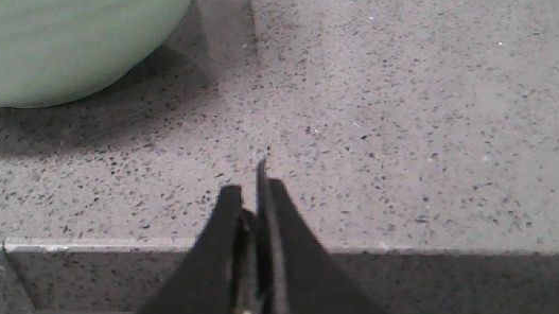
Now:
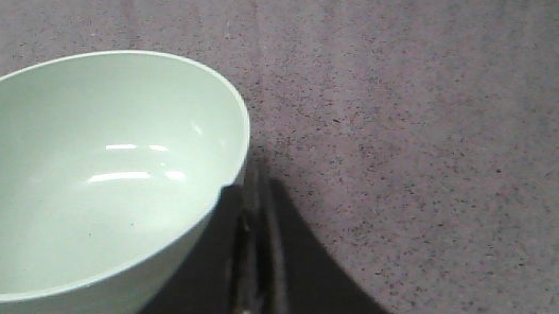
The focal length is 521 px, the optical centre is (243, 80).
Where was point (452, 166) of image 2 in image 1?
out of view
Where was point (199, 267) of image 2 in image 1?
on the gripper
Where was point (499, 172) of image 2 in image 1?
out of view
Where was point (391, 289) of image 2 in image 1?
[386, 62]
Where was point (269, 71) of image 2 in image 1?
out of view
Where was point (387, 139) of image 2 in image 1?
out of view
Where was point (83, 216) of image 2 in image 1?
hidden
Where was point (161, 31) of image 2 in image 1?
out of view
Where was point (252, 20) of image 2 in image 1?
out of view
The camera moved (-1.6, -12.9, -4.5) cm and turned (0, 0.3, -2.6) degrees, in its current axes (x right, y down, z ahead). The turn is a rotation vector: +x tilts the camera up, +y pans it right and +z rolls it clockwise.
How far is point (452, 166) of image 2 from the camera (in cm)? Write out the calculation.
In image 1: out of view, so can't triangulate
Estimated depth ≈ 39.2 cm
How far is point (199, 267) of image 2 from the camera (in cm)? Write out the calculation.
In image 1: it moves with the camera, so can't triangulate
Estimated depth ≈ 8.0 cm
